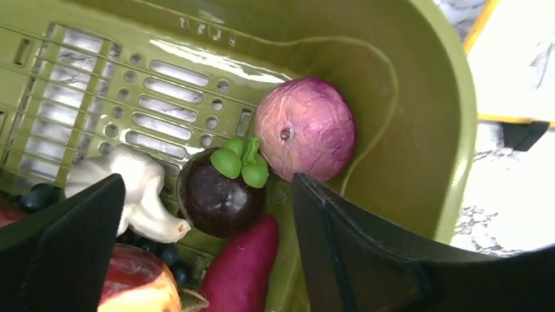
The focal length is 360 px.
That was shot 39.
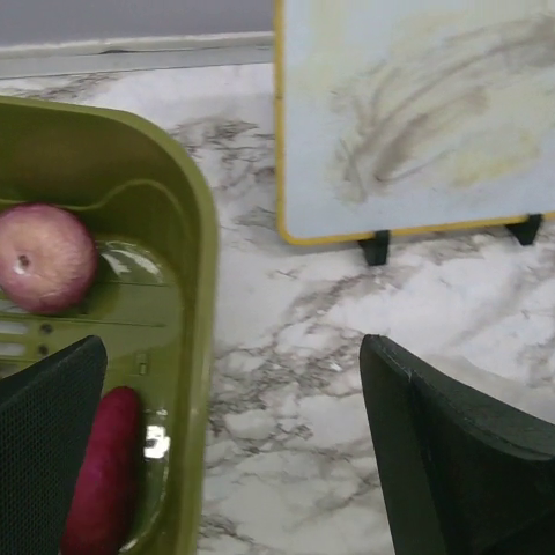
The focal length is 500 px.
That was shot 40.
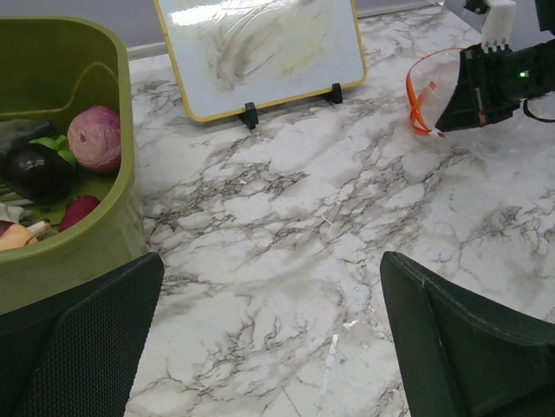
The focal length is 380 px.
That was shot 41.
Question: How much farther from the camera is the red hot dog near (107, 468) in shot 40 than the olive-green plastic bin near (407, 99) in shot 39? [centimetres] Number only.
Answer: 11.4

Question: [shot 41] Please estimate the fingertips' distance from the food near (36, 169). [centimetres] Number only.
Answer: 34.3

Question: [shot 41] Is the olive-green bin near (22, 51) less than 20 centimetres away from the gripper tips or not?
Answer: No

